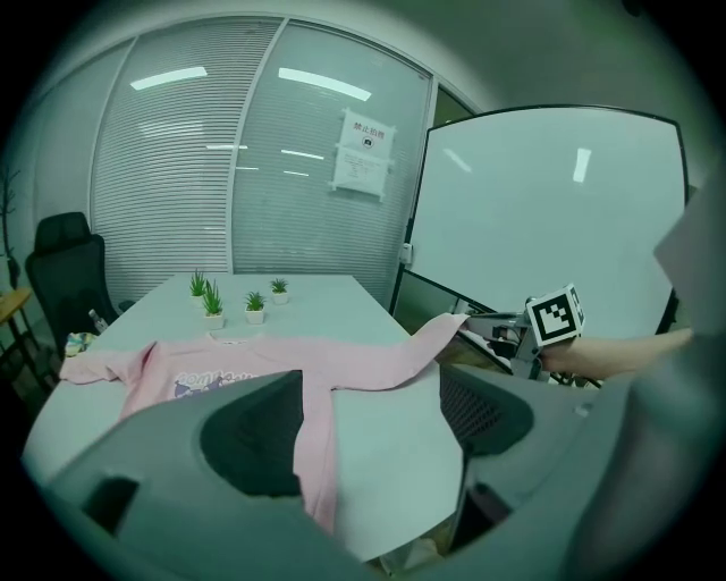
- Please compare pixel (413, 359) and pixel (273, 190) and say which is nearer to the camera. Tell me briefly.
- Pixel (413, 359) is closest.
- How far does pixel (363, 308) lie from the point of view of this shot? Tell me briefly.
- Maybe 65.6 cm.
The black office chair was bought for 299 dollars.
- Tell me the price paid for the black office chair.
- The black office chair cost 299 dollars.
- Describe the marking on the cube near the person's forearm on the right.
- A black and white square-grid marker
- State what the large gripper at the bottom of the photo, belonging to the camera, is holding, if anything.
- It doesn't appear to be holding anything, as its jaws are open above the table and garment.
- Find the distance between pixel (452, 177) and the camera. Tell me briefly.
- Roughly 71.7 cm.
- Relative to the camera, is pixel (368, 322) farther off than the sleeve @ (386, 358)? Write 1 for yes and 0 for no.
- 1
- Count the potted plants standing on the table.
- Four
